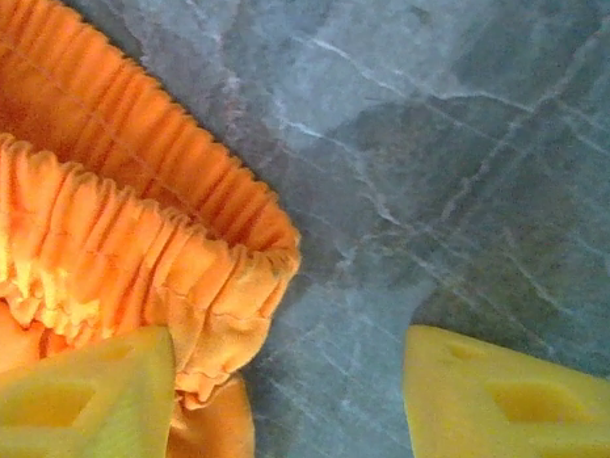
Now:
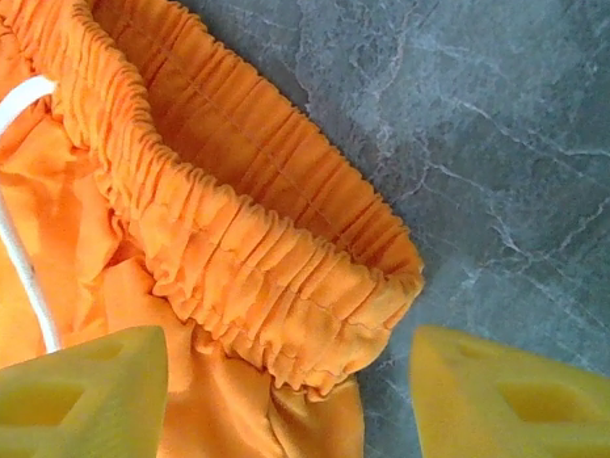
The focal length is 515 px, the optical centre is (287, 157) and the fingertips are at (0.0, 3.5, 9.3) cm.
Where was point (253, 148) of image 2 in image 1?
[83, 114]
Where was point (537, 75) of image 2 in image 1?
out of view
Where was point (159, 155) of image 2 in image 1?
out of view
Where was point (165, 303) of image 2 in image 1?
[4, 306]
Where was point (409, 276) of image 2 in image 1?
[283, 251]
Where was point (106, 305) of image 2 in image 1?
out of view
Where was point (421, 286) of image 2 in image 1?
[297, 264]
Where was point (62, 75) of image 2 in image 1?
out of view
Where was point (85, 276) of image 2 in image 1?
out of view
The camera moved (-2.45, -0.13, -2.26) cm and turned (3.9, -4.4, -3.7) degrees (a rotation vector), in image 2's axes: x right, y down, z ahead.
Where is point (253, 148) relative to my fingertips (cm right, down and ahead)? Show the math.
Match in image 1: (83, 114)
Lens distortion: small
With the camera's turn undone = (83, 114) rotated by (-3.9, 4.4, 3.7) degrees = (130, 138)
Disparity in x = 130 - 253 = -123 px
Pixels from centre = 130 - 287 = -157 px
Depth = (focal length * move right - pixels from centre * move ahead) / disparity = (515 * (-2.45) - (-157) * (-2.26)) / (-123) = (-1261.75 - 354.82) / (-123) = -1616.57 / (-123) = 13.1 cm
Right of the camera = (x - centre x) * depth / focal length = (253 - 287) * 13.1 / 515 = -0.9 cm
Down from the camera = (y - centre y) * depth / focal length = (148 - 157) * 13.1 / 515 = -0.2 cm
Offset = (right, down, depth) - fingertips = (-0.9, -0.2, 13.1) - (0.0, 3.5, 9.3) = (-0.9, -3.7, 3.8) cm
If I closed now, would that point be between the fingertips? no
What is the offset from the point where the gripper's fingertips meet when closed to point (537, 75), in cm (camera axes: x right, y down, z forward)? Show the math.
Match in image 1: out of view, so can't triangulate
Depth ~ 9.8 cm
Right of the camera = (x - centre x) * depth / focal length = (537 - 287) * 9.8 / 515 = 4.8 cm
Down from the camera = (y - centre y) * depth / focal length = (75 - 157) * 9.8 / 515 = -1.6 cm
Offset = (right, down, depth) - fingertips = (4.8, -1.6, 9.8) - (0.0, 3.5, 9.3) = (4.8, -5.1, 0.5) cm
If I closed now, would that point be between the fingertips? no
